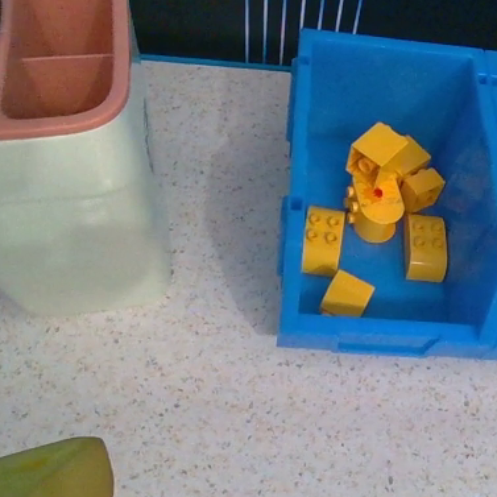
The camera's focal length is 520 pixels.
The along-axis distance from the fingertips to the yellow brick located at (426, 245) works out to 331 millimeters.
